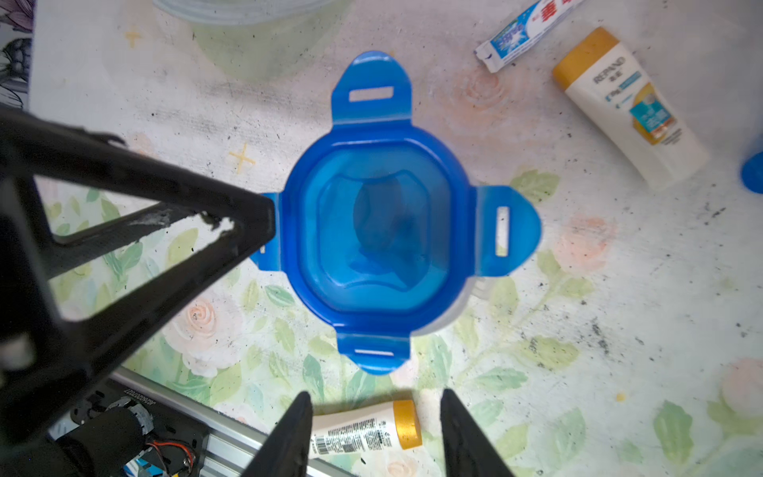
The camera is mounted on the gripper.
Input: How far does the toothpaste tube seen at (525, 33) sit from the gripper fingertips? Round it.
Output: roughly 28 cm
